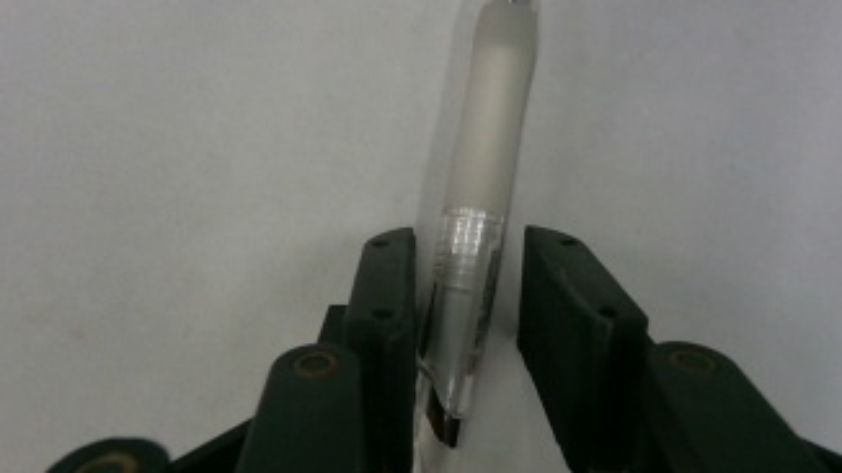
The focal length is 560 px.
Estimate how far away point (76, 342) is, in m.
0.11
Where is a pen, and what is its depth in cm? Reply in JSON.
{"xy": [504, 34], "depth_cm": 10.8}
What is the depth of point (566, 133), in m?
0.11
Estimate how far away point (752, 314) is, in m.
0.11
